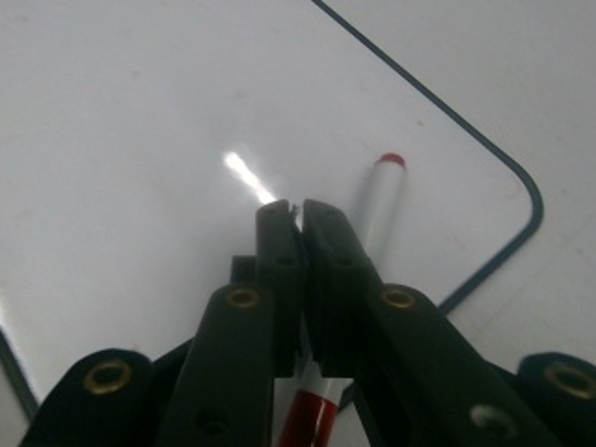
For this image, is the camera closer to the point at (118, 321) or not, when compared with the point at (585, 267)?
Yes.
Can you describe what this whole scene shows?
A dark robot gripper reaches over a glossy white surface. Beneath it lies a white marker with red ends, partly hidden by the gripper. A thin dark strip with a rounded corner runs around the surface, and a bright reflection shines near the middle.
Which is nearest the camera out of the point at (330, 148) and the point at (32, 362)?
point at (32, 362)
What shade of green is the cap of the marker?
It's red, not green.
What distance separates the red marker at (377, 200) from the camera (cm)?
13.3
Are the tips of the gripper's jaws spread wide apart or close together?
Close together
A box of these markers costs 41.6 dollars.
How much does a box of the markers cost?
A box of the markers costs 41.6 dollars.
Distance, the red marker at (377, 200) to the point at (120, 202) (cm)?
8.0
